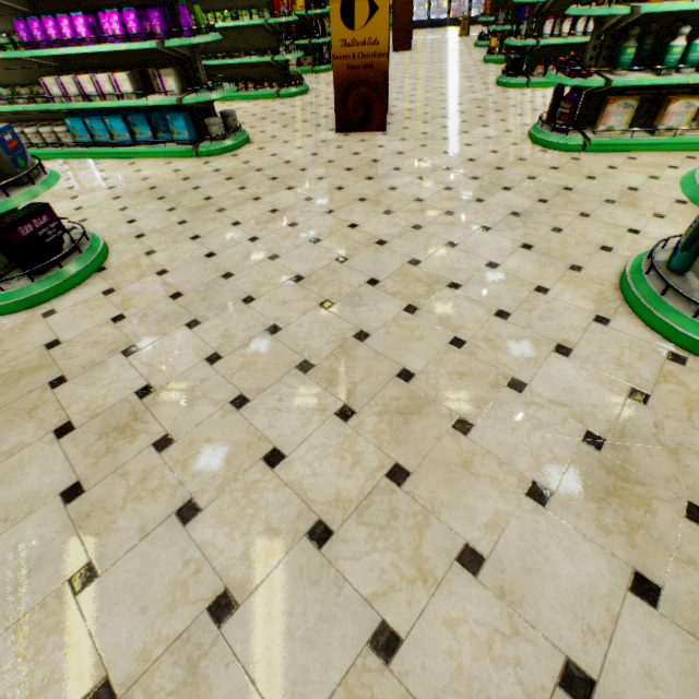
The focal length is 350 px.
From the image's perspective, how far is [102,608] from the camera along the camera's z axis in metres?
1.37

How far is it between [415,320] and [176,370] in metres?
1.62

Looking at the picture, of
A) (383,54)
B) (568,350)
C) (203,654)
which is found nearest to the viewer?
(203,654)

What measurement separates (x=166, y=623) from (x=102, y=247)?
3.24 metres

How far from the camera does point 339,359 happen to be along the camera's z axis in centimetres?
222

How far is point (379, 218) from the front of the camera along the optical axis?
3551mm

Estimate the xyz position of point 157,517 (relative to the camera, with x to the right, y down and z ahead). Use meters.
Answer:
(-0.88, 0.77, 1.60)

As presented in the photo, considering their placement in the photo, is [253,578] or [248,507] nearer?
[253,578]

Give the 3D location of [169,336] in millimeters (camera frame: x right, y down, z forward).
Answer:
(-1275, -89, 2480)

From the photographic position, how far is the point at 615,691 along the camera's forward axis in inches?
44.3

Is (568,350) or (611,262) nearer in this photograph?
(568,350)

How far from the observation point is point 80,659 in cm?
127

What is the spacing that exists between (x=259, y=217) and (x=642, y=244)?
3557mm

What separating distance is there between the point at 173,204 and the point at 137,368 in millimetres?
2713

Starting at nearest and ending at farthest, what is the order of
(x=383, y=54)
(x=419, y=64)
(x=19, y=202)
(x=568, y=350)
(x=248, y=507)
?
(x=248, y=507) < (x=568, y=350) < (x=19, y=202) < (x=383, y=54) < (x=419, y=64)

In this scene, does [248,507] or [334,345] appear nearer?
[248,507]

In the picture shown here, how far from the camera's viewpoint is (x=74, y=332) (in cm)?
258

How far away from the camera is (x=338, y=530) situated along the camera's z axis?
1517 mm

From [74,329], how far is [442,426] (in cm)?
271

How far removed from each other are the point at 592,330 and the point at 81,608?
3.00 metres

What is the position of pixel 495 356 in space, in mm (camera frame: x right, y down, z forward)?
(900, 44, 2156)

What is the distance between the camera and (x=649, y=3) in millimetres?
3648

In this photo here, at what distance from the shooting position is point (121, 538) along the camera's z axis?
155 centimetres
